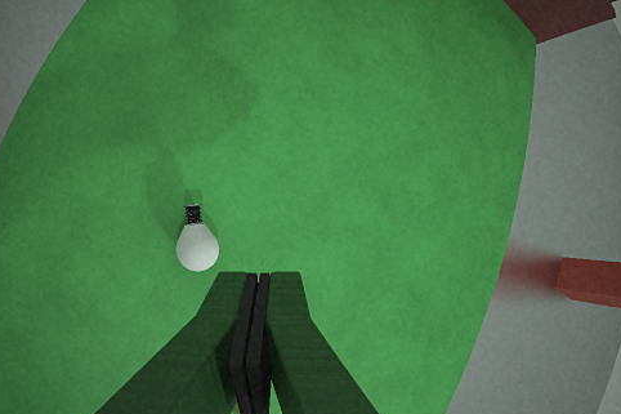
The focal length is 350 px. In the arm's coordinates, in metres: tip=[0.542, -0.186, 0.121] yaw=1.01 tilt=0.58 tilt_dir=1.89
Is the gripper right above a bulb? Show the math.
Bulb: at (196, 241)
Spot straight below the gripper: (199, 249)
Error right in the image ≈ -0.001 m
Error up in the image ≈ 0.005 m
Image right, in the arm's axes = (cos(yaw), sin(yaw)) = (cos(1.01), sin(1.01)) = (0.532, 0.847)
Image up, in the arm's axes = (-sin(yaw), cos(yaw)) = (-0.847, 0.532)
Move = error right · image right + error up · image up = -0.001 · (0.532, 0.847) + 0.005 · (-0.847, 0.532) = (-0.005, 0.002) m
New position = tip + move = (0.542, -0.186) + (-0.005, 0.002) = (0.537, -0.184) m
Distance to move = √((-0.005)² + 0.002²) = 0.005 m
Lined up (within 0.02 m)? 0.005 < 0.02, so yes
